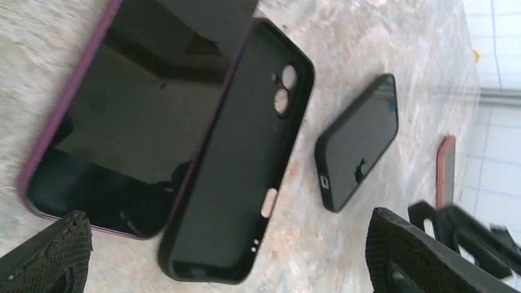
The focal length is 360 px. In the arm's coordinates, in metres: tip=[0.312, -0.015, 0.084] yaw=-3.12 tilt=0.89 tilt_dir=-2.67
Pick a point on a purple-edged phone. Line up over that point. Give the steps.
Purple-edged phone: at (146, 66)
Where the gripper would land: (96, 174)
Gap right in the picture ≈ 0.025 m
Gap up in the picture ≈ 0.041 m
Picture right, in the arm's axes = (cos(yaw), sin(yaw)) = (cos(-3.12), sin(-3.12)) = (-1.000, -0.022)
Picture up, in the arm's axes = (-sin(yaw), cos(yaw)) = (0.022, -1.000)
Move = gap right * picture right + gap up * picture up = 0.025 * (-1.000, -0.022) + 0.041 * (0.022, -1.000) = (-0.024, -0.042) m
Target = tip + move = (0.312, -0.015) + (-0.024, -0.042) = (0.288, -0.057) m
Length of the move = sqrt((-0.024)^2 + (-0.042)^2) = 0.048 m
Lined up before the move (within 0.02 m)? 0.048 >= 0.02, so no
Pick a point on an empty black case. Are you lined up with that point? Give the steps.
Empty black case: at (239, 159)
Where the gripper would land: (96, 174)
Gap right in the picture ≈ 0.091 m
Gap up in the picture ≈ -0.015 m (measured parallel to the ground, though from here the point appears above the landing spot)
Picture right, in the arm's axes = (cos(yaw), sin(yaw)) = (cos(-3.12), sin(-3.12)) = (-1.000, -0.022)
Picture up, in the arm's axes = (-sin(yaw), cos(yaw)) = (0.022, -1.000)
Move = gap right * picture right + gap up * picture up = 0.091 * (-1.000, -0.022) + (-0.015) * (0.022, -1.000) = (-0.091, 0.013) m
Target = tip + move = (0.312, -0.015) + (-0.091, 0.013) = (0.221, -0.002) m
Length of the move = sqrt((-0.091)^2 + 0.013^2) = 0.092 m
Lined up (within 0.02 m)? 0.092 >= 0.02, so no
